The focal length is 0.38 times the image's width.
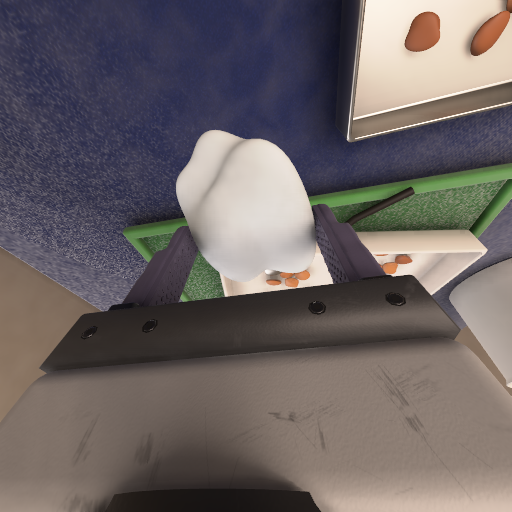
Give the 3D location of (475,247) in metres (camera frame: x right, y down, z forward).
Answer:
(0.352, -0.014, 0.339)

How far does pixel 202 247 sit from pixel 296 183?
78 mm

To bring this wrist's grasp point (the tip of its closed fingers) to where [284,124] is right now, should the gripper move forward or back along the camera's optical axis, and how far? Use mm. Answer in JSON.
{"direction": "forward", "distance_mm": 115}

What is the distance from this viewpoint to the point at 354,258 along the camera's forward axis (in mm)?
90

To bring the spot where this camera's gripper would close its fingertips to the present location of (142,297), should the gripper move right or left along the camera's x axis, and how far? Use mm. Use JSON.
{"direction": "left", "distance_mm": 48}

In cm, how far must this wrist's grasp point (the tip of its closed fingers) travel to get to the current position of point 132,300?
8.7

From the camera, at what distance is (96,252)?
43.2 cm

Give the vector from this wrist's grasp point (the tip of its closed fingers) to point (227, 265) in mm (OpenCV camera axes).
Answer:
(-18, 27, 6)

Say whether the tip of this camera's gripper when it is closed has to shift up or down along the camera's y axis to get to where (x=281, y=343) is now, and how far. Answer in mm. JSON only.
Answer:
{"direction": "down", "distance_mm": 42}

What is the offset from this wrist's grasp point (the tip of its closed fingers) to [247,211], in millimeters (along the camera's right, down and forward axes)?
(-2, -4, -35)

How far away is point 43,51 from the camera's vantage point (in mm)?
212

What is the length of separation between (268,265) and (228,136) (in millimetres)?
94

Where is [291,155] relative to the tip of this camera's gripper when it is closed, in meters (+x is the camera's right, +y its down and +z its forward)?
(0.053, -0.120, 0.144)

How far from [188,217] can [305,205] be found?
0.239 feet

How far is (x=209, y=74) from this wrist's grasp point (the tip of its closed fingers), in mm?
198

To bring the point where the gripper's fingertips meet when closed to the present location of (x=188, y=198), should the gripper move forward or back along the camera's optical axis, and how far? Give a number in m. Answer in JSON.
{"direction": "back", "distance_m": 0.028}

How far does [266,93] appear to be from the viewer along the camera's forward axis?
242 millimetres

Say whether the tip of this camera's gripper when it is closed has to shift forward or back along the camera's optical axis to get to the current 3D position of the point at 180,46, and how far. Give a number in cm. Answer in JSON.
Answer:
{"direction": "forward", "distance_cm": 6.0}

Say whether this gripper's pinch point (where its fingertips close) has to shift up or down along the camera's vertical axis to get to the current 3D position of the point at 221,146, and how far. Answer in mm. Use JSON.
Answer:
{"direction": "up", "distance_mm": 31}

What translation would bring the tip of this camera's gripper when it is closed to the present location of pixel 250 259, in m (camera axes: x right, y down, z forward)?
(-0.001, 0.023, 0.000)
